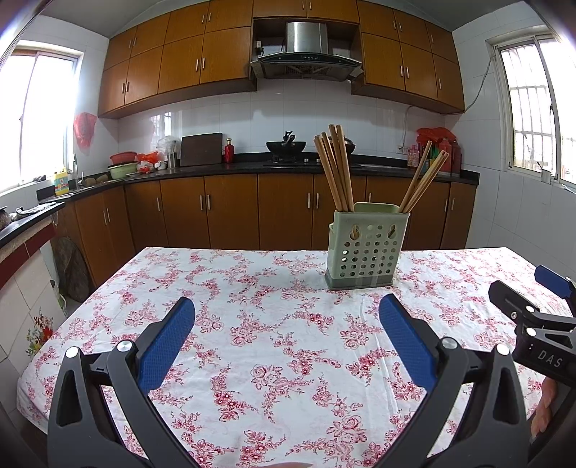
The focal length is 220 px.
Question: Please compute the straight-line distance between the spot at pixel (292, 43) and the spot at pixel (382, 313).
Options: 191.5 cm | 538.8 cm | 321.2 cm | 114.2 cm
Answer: 191.5 cm

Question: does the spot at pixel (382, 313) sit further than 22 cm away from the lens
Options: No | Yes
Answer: No

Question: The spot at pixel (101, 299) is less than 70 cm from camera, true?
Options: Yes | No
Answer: Yes

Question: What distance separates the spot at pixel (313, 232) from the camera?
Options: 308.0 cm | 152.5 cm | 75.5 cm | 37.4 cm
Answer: 152.5 cm

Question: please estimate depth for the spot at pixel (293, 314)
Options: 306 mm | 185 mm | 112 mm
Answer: 306 mm

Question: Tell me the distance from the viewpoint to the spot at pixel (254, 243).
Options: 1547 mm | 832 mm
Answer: 1547 mm

